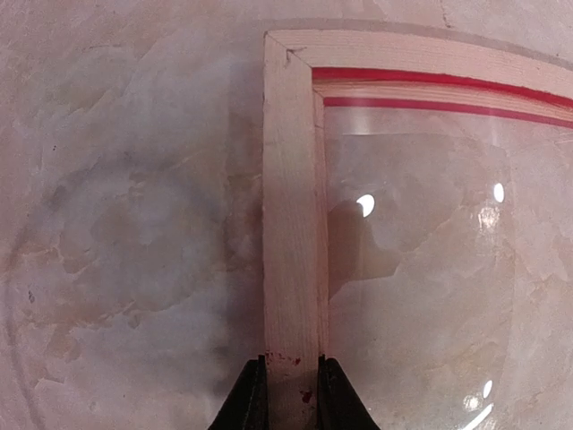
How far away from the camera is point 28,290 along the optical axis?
10.8 centimetres

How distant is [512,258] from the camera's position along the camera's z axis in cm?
10.3

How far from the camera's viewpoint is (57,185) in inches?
4.34

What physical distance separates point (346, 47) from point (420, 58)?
0.027m

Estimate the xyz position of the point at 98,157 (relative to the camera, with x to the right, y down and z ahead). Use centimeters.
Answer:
(-7.6, -2.3, 11.0)

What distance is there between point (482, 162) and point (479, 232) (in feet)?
0.089

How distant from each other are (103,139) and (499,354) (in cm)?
18.3

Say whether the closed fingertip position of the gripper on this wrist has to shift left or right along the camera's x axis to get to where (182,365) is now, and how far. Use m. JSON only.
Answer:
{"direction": "left", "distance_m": 0.040}

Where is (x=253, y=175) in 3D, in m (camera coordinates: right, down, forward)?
(-0.012, -0.014, 0.108)

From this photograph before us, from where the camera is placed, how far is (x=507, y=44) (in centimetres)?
10.9

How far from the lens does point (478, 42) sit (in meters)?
0.109

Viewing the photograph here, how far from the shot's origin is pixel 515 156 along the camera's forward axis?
0.105 m

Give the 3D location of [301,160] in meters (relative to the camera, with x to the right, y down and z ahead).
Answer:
(0.004, -0.016, 0.093)

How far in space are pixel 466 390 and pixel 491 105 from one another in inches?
4.55

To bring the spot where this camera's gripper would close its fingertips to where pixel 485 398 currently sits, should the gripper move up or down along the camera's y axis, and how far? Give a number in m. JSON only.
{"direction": "down", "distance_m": 0.026}

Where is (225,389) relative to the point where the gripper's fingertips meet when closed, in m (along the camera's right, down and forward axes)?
(-0.024, 0.013, 0.009)

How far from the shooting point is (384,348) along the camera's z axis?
102 mm

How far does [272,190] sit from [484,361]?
10.6 centimetres

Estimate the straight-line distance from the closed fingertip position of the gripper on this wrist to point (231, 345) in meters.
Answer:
0.024

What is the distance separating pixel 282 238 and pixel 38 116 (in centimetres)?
13.2

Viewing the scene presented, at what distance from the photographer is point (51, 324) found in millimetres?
106

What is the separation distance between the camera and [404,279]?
104mm
